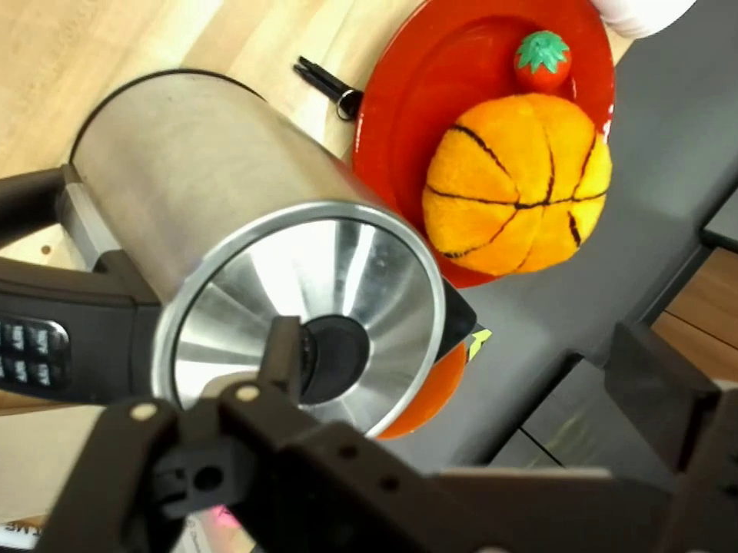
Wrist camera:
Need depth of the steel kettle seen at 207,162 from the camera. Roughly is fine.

approx. 22 cm

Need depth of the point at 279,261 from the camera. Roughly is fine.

approx. 19 cm

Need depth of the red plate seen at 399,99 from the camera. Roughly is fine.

approx. 42 cm

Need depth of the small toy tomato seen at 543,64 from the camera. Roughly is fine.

approx. 44 cm

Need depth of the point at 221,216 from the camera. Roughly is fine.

approx. 19 cm

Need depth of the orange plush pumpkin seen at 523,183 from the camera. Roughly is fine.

approx. 40 cm

